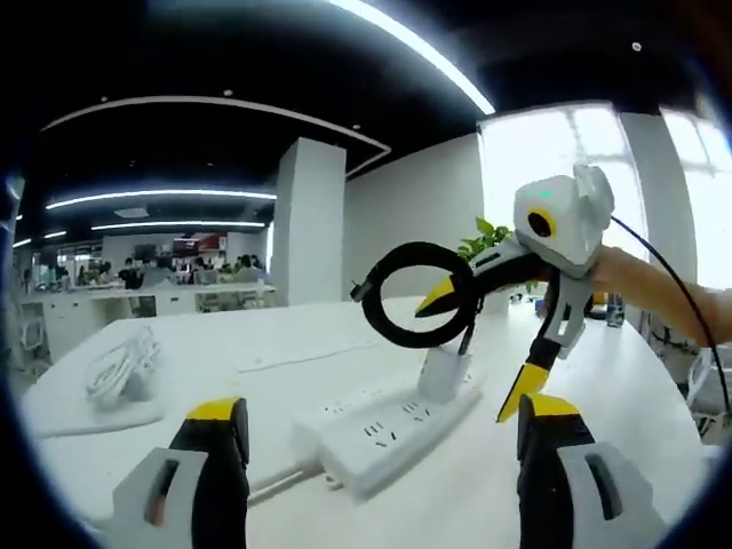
In camera coordinates, the charger at column 440, row 374 has a depth of 20 cm.
The power strip at column 383, row 423 sits 16 cm from the camera.
Point column 408, row 159 appears at a camera distance of 295 cm.
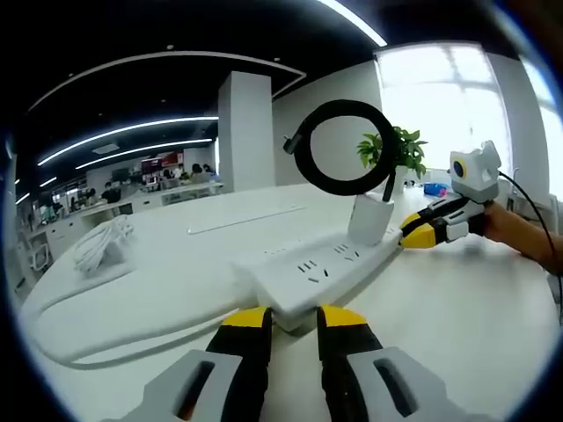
In camera coordinates, the white power strip at column 308, row 272 has a depth of 13 cm.
The potted plant at column 411, row 151 sits 70 cm from the camera.
The white charger at column 369, row 220 appears at a camera distance of 17 cm.
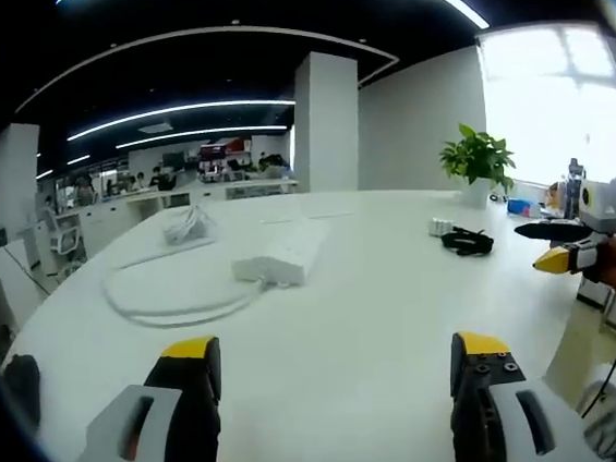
In camera coordinates, the charger at column 442, row 226 has a depth of 40 cm.
The potted green plant at column 478, row 159 sits 74 cm from the camera.
The white power strip at column 284, row 254 appears at a camera distance of 27 cm.
